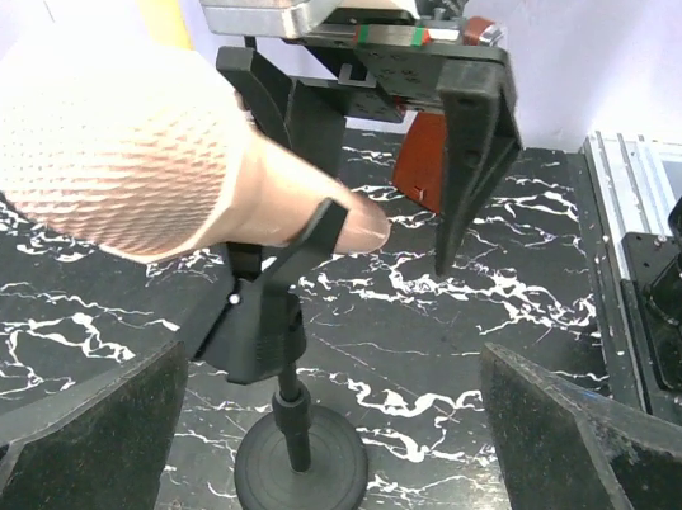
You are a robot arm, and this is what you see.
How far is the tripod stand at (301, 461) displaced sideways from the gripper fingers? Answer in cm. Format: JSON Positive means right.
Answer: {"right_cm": -2.6}
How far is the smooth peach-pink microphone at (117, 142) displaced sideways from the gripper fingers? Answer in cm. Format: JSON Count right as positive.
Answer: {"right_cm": -3.9}
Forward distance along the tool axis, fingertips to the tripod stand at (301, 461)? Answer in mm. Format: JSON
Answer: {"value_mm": 60}
